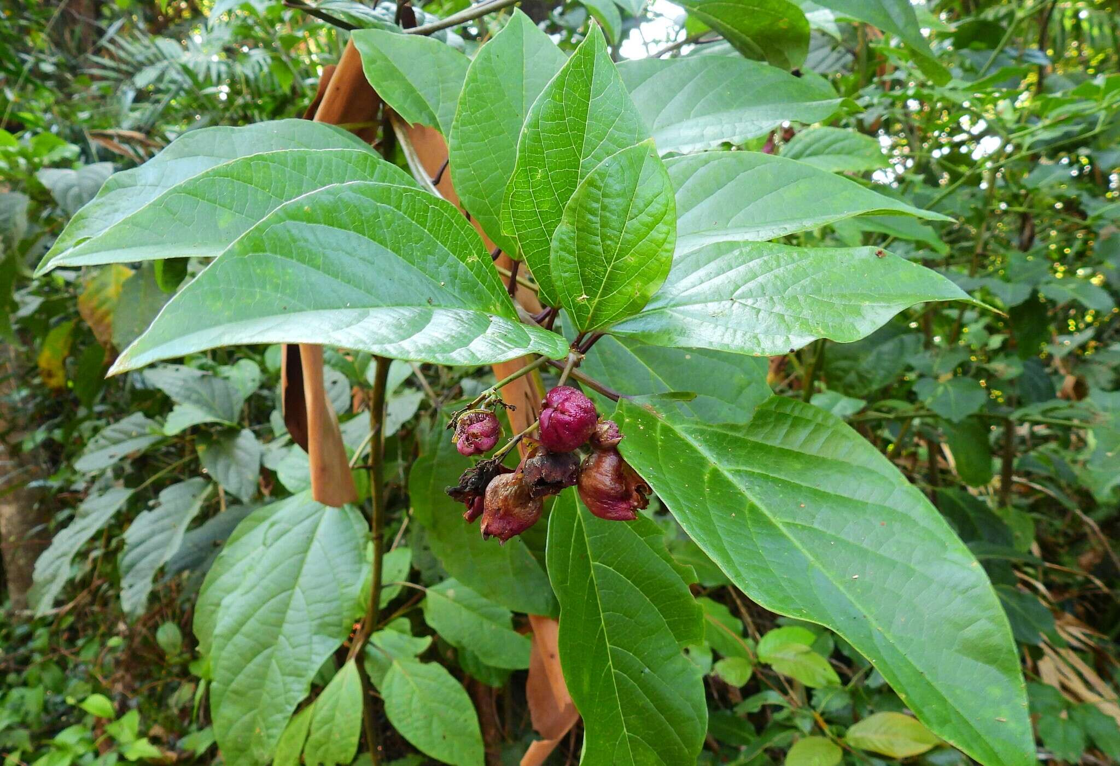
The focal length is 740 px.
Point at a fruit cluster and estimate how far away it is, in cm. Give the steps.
Position in the image: (546, 466)
Edges: (447, 489), (624, 461)
Span in pixels = √((624 − 447)² + (489 − 461)²) = 179 px
Actual span ≈ 6.5 cm
Depth = focal length × actual span ÷ span in pixels = 740 × 6.5 ÷ 179 = 26.9 cm
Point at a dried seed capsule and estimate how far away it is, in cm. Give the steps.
Position in the image: (612, 486)
Edges: (587, 456), (636, 518)
Span in pixels = √((636 − 587)² + (518 − 456)²) = 79 px
Actual span ≈ 2.9 cm
Depth = focal length × actual span ÷ span in pixels = 740 × 2.9 ÷ 79 = 27.2 cm
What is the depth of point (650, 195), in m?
0.253
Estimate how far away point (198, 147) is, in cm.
34.1
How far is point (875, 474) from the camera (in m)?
0.268
